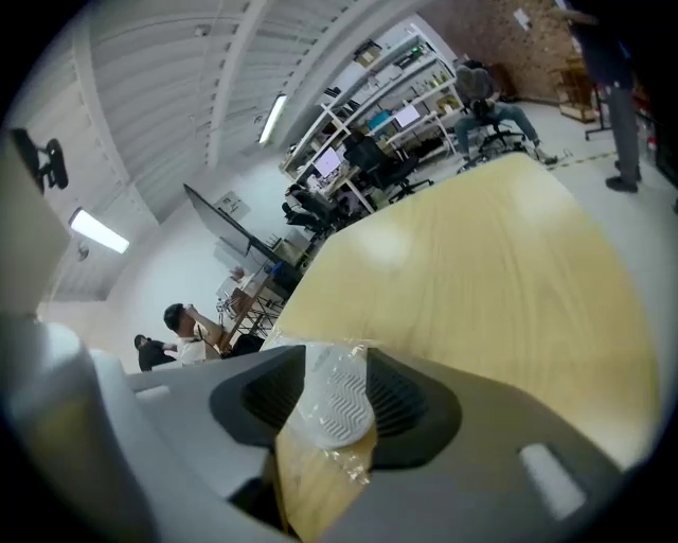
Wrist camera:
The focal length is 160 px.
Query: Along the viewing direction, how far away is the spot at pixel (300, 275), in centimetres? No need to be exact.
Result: Roughly 196 centimetres
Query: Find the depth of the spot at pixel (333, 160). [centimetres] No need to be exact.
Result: Roughly 256 centimetres
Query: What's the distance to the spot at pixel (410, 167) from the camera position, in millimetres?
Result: Roughly 1487 millimetres
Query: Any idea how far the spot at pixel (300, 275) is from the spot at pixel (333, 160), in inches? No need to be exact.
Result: Roughly 85 inches
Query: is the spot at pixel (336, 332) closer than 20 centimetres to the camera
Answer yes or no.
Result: No
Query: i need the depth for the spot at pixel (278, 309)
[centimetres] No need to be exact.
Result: Roughly 252 centimetres
